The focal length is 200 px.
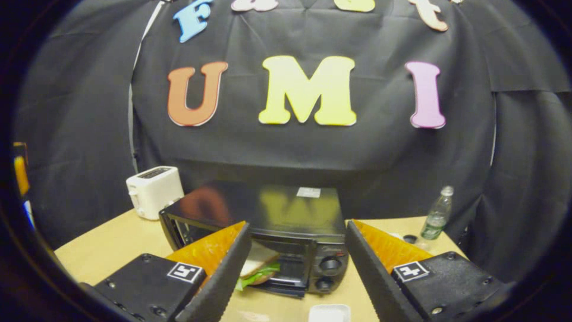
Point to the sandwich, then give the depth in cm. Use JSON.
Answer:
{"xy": [255, 271], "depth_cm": 29.7}

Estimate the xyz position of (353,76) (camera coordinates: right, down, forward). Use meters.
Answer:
(0.233, -0.331, 0.573)

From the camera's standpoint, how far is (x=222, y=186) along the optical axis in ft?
1.469

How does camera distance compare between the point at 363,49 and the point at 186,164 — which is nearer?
the point at 363,49

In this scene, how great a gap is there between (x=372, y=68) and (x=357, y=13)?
11.49 inches

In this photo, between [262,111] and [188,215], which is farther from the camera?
[262,111]

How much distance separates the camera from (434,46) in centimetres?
44.8

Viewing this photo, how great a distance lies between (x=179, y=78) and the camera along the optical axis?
66.8cm

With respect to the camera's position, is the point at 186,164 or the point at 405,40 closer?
the point at 405,40

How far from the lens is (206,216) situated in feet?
0.973

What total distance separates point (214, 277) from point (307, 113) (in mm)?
623

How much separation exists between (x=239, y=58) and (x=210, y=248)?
2.434 feet

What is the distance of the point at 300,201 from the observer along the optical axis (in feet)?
1.249

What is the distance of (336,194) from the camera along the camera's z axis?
419 millimetres

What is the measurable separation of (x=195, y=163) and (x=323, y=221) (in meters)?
0.615

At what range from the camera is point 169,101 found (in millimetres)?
700

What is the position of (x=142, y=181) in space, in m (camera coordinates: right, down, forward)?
(-0.492, 0.089, 0.513)

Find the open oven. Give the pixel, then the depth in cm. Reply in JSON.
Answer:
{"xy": [270, 224], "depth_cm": 29.0}

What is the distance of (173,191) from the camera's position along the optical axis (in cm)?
63.0
